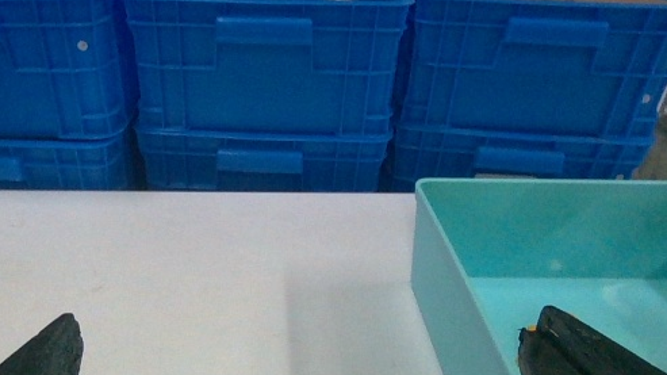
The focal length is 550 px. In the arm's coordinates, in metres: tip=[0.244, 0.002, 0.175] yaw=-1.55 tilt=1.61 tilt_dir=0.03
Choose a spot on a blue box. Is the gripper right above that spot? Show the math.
Blue box: at (452, 266)
Going straight down, the gripper lands: below the picture
Offset right in the picture ~ 0.116 m
Offset up in the picture ~ 0.219 m
Picture right, in the arm's axes = (cos(yaw), sin(yaw)) = (cos(-1.55), sin(-1.55)) = (0.021, -1.000)
Picture up, in the arm's axes = (-sin(yaw), cos(yaw)) = (1.000, 0.021)
Move = offset right * picture right + offset up * picture up = 0.116 * (0.021, -1.000) + 0.219 * (1.000, 0.021) = (0.221, -0.111) m
Target = tip + move = (0.244, 0.002) + (0.221, -0.111) = (0.465, -0.109) m
Distance to move = sqrt(0.221**2 + (-0.111)**2) = 0.247 m
Lined up (within 0.02 m)? 0.247 >= 0.02, so no
